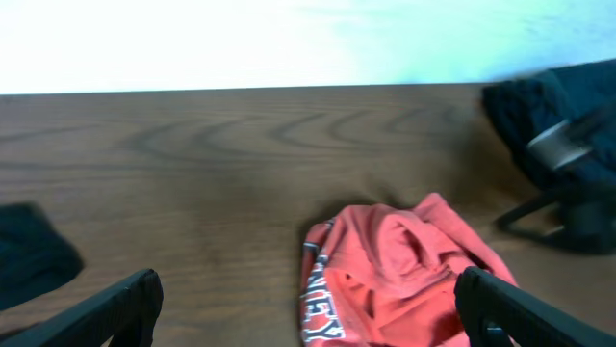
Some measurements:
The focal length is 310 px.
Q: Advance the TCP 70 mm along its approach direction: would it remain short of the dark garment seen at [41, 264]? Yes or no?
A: Yes
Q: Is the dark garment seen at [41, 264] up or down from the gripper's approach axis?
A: Down
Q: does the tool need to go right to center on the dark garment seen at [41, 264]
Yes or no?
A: No
